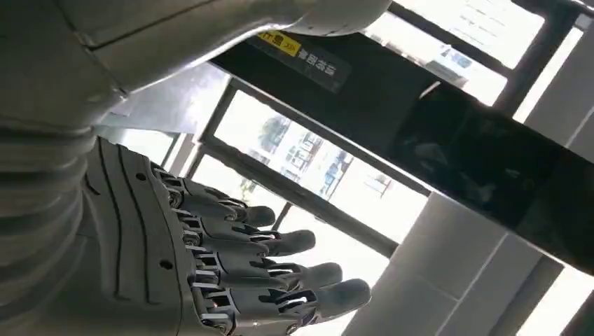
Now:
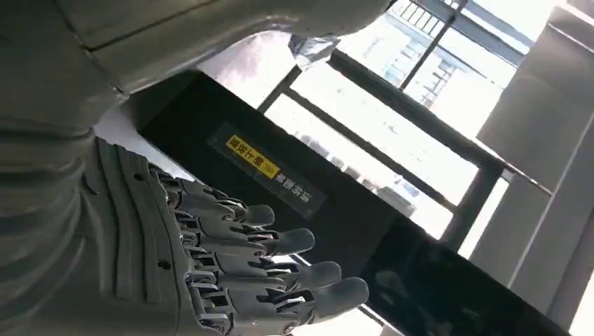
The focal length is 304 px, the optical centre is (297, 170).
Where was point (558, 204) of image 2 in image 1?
out of view
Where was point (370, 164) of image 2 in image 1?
[413, 37]
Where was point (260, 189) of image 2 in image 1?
[285, 69]
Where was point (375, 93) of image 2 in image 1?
out of view
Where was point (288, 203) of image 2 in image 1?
[313, 79]
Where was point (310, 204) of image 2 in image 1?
[336, 77]
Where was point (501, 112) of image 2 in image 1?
out of view
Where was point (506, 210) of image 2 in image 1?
[576, 65]
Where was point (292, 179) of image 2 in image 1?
[315, 54]
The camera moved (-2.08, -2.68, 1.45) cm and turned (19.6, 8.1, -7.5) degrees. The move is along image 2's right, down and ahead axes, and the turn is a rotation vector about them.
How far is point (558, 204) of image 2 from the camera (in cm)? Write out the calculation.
In image 1: out of view, so can't triangulate
Estimated depth ≈ 219.7 cm
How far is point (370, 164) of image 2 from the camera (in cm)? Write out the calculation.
In image 1: (413, 37)
Lens distortion: small
With the camera's turn undone = (413, 37) rotated by (-19.6, -8.1, 7.5) degrees = (367, 163)
Disparity in x = 367 - 370 = -3 px, too small to triangulate
Estimated depth ≈ 273.5 cm
